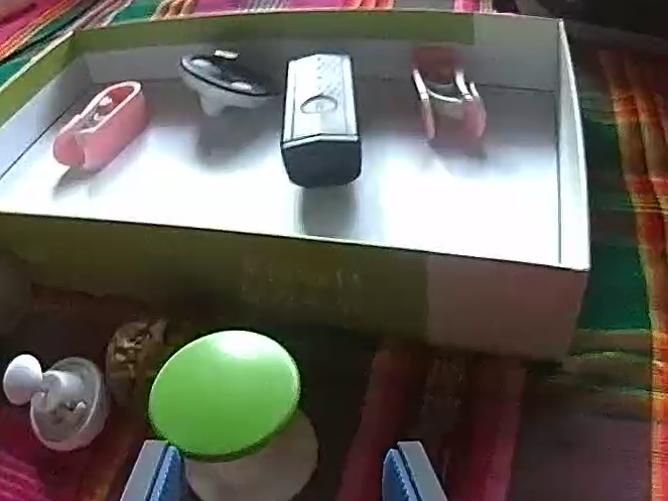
1. If a divider were set up midway between the green-capped mushroom toy and the red clip, which compartment would the red clip end up in, from the camera's view: left or right?
right
2. To drag the green-capped mushroom toy away from the centre of the photo, which way should it be pulled, left or right?
left
3. To help someone find the black remote, should I tell them to look left of the red clip in the image?
yes
4. In a depth map coloured red for near and blue for far, would the green-capped mushroom toy be bluer than the red clip?
no
5. If someone wrongly assumed the red clip and the green-capped mushroom toy were equally far from the camera, would they underestimate or overestimate how big the red clip is compared with the green-capped mushroom toy?
underestimate
6. Reading the photo as a north-up map, which of the black remote or the green-capped mushroom toy would you reach first when walking in from its northern edge?
the black remote
